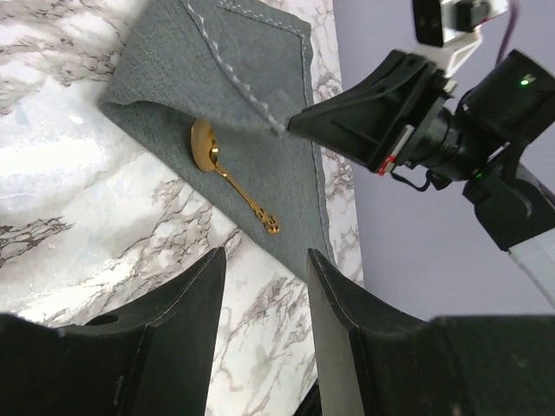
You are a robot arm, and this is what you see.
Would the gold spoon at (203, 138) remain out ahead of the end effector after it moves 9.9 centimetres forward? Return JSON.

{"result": true}

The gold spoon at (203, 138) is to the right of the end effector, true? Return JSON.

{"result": false}

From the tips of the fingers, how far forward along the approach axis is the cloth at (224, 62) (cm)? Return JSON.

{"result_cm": 27.1}

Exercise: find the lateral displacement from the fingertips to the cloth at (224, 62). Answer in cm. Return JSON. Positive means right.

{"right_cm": -5.3}

